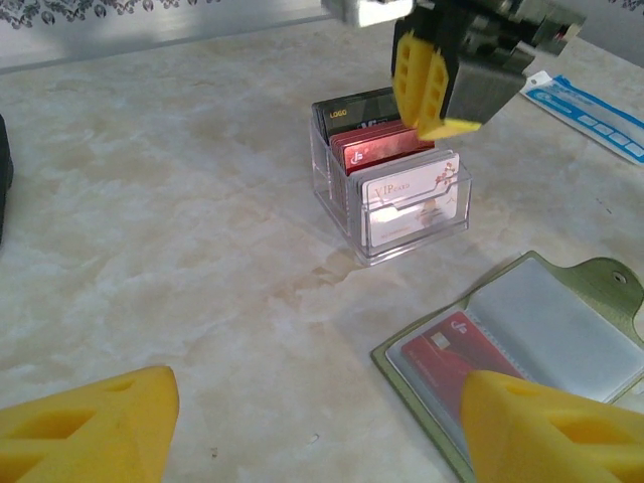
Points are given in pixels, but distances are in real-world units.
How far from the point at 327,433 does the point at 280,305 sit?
9.2 cm

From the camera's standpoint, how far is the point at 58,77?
467 millimetres

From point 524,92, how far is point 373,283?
37.4 cm

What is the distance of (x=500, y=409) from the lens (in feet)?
0.249

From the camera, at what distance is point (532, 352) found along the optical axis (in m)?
0.256

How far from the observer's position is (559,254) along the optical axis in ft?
1.090

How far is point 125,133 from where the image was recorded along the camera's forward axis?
1.330 feet

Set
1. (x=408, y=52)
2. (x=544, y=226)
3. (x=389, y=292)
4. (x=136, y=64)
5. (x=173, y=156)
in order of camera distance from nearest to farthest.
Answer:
(x=408, y=52) < (x=389, y=292) < (x=544, y=226) < (x=173, y=156) < (x=136, y=64)

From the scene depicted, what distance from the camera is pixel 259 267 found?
1.007 ft

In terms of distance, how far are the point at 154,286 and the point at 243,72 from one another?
324 millimetres

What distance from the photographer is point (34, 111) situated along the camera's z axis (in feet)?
1.386

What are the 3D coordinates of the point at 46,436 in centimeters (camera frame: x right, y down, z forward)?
(-4.9, 3.5, 7.1)

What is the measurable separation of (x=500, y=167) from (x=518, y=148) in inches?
1.80

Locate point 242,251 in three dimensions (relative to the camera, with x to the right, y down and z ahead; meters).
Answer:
(-0.058, 0.005, 0.316)

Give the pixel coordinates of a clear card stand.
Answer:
[336, 196]

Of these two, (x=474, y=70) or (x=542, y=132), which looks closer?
(x=474, y=70)

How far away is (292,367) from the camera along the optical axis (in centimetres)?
25.7

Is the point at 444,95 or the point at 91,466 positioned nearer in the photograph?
the point at 91,466

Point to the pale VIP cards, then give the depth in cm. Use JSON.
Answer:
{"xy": [407, 196], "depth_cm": 30.7}
